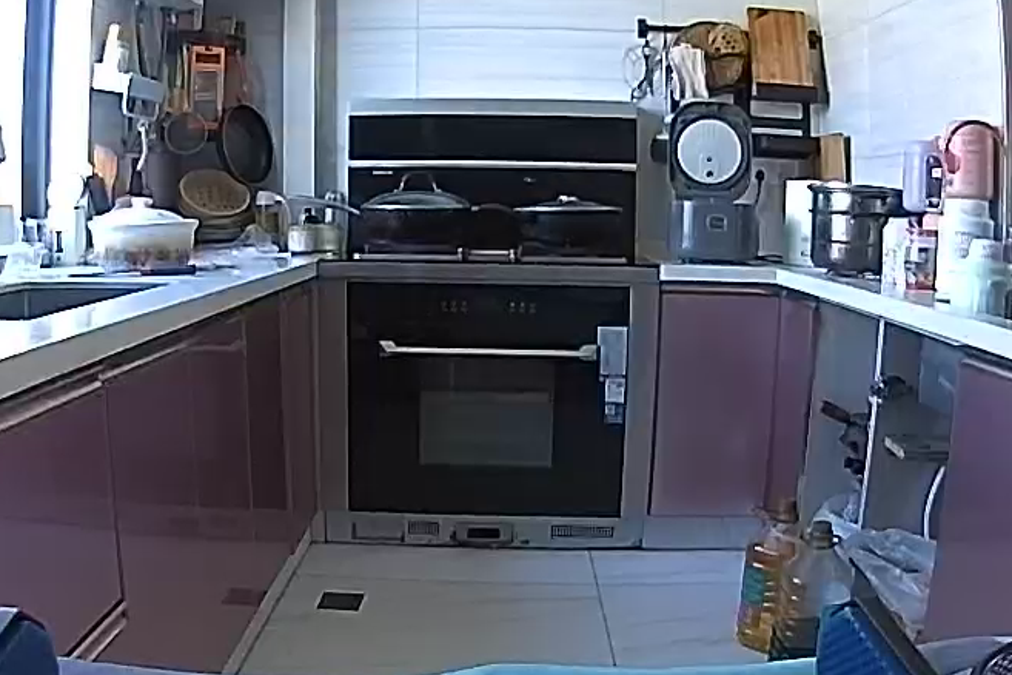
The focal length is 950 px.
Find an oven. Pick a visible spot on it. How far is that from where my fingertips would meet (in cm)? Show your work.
Where the fingertips would meet: pixel (434, 596), depth: about 13.1 cm
Oven: pixel (489, 396), depth: about 252.7 cm
Forward = object depth - fingertip depth = 252.7 - 13.1 = 239.6 cm
Right of the fingertips: about 14.0 cm
Down from the fingertips: about 9.3 cm
Distance = sqrt(forward^2 + right^2 + down^2) = sqrt(239.6^2 + 14.0^2 + 9.3^2) = 240.2 cm
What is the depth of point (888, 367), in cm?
176.7
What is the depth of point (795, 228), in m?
2.497
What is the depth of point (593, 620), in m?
2.138
